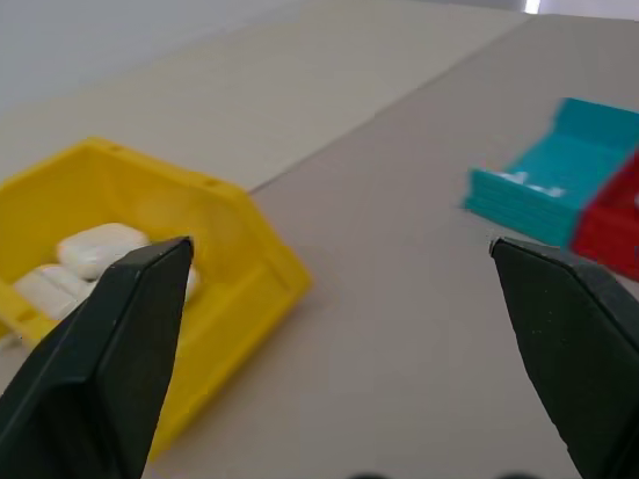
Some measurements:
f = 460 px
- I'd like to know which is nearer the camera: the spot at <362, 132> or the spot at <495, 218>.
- It looks like the spot at <495, 218> is nearer.
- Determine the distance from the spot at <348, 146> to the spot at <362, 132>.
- I get 0.029 metres.
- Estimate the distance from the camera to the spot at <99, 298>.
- Maybe 0.069 metres.
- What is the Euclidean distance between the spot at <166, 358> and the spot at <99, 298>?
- It comes to 0.020 metres.
